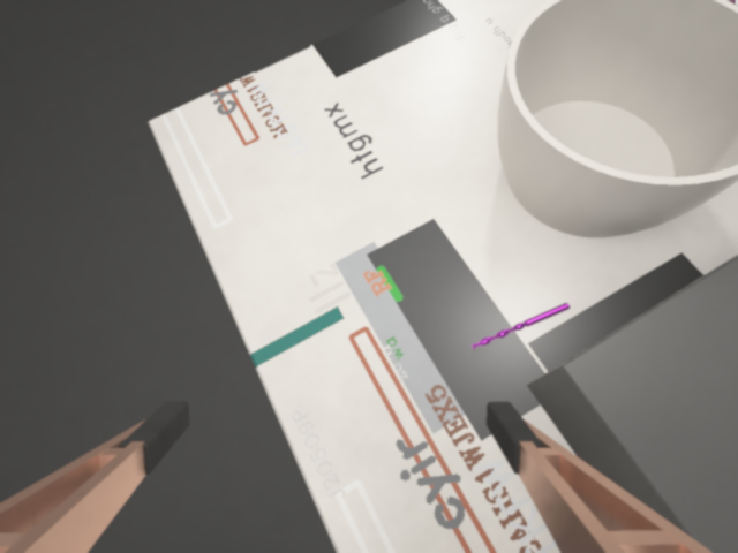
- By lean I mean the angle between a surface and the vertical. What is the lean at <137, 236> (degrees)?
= 90
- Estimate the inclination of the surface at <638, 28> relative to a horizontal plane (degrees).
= 85
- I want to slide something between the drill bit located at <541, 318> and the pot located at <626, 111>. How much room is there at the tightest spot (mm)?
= 49
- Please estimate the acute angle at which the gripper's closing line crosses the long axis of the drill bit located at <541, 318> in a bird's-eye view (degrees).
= 22
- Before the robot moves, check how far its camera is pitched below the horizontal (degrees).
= 67
